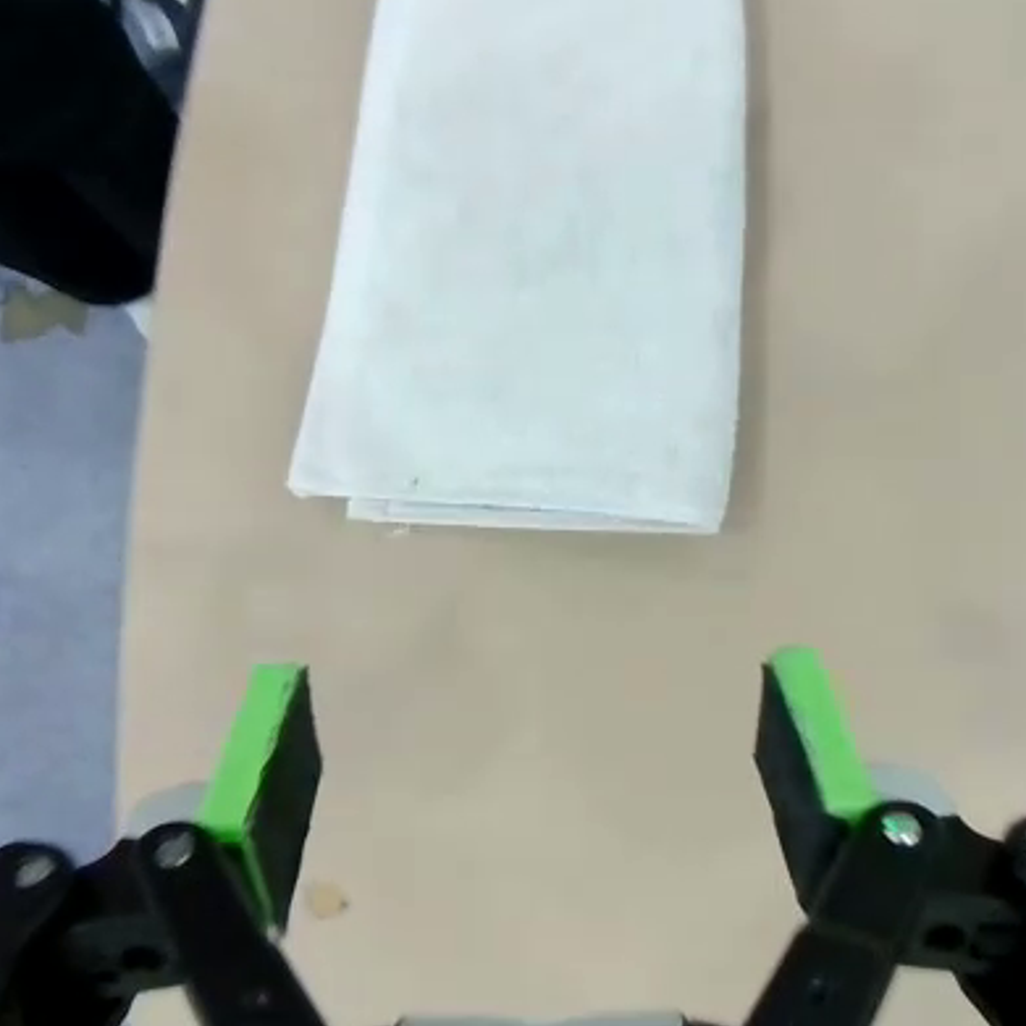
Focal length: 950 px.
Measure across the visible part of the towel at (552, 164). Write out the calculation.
Actual size ≈ 17.4 cm
Opposite edges: (352, 157), (743, 172)
Size in pixels = √((743 − 352)² + (172 − 157)²) = 391 px
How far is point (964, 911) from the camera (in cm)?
8.6
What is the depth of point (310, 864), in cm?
35.7
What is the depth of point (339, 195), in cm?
41.4
